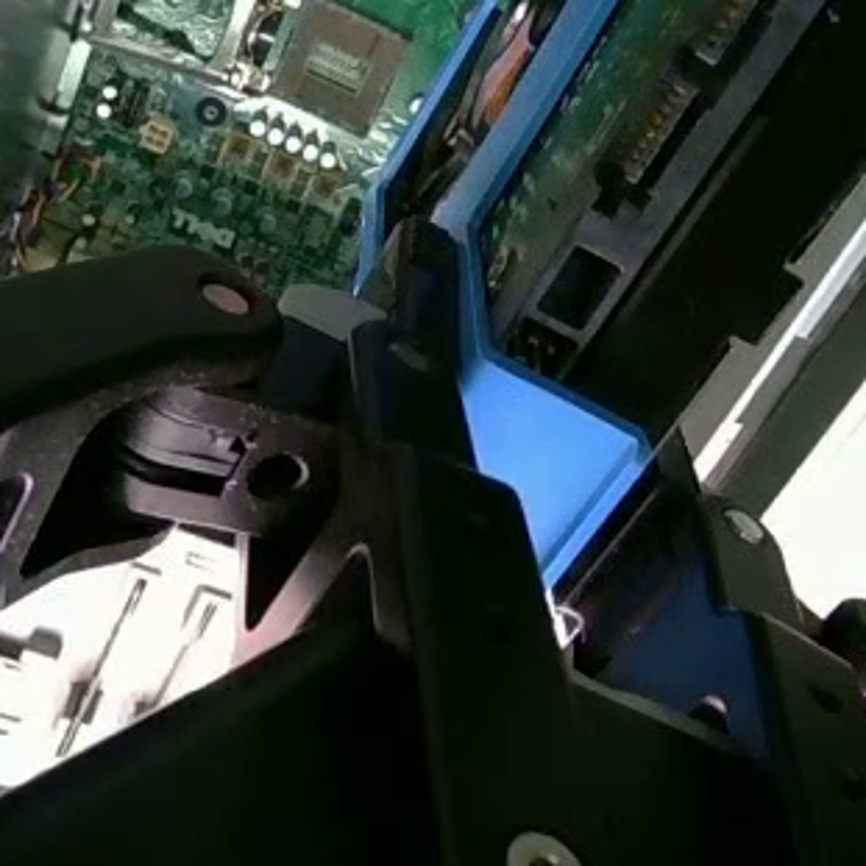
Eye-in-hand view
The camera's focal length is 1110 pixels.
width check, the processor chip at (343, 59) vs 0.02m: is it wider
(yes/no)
Yes
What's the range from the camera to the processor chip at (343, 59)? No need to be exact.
Around 42cm
